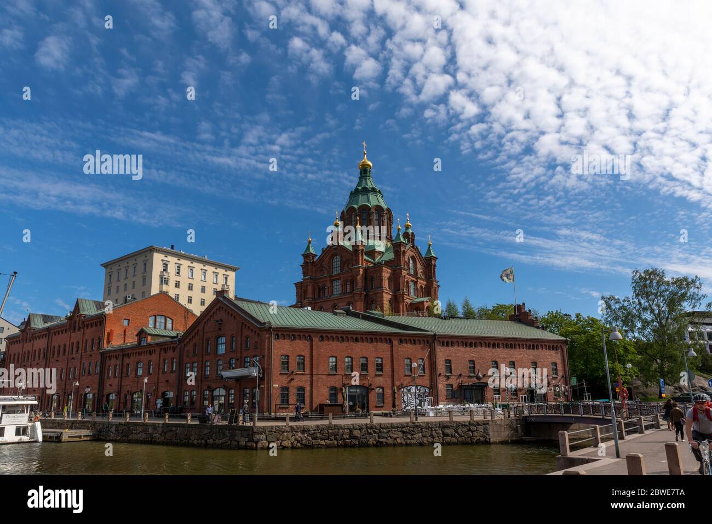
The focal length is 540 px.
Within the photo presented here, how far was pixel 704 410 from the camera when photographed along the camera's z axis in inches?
555

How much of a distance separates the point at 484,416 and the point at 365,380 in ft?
38.9

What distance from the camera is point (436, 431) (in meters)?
38.9

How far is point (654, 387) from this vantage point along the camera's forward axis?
225 feet

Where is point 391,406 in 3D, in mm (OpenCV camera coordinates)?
(3334, 13411, 50031)

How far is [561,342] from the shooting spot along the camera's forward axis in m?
60.9

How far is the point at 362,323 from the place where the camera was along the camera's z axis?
53.7 meters

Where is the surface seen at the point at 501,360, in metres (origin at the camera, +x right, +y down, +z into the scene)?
(15.33, 10.38, 56.53)

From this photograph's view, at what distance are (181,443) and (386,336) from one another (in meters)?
20.8

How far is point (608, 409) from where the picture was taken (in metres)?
38.9

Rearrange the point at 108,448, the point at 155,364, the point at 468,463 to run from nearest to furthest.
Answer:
the point at 468,463
the point at 108,448
the point at 155,364

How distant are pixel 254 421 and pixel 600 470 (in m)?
25.0

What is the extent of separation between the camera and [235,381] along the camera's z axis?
47.7 m

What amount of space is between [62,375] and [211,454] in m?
47.5

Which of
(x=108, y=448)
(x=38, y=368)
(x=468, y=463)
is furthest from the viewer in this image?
(x=38, y=368)

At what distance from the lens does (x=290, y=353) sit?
46.7 m

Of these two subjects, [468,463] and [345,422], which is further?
[345,422]

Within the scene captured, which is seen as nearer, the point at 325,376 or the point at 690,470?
the point at 690,470

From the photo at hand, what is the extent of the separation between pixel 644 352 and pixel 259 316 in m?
46.6

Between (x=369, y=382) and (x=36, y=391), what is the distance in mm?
54086

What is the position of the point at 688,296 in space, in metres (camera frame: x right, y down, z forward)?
(39.60, 4.15, 64.19)

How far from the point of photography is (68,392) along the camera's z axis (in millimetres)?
69625

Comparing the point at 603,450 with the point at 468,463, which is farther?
the point at 468,463
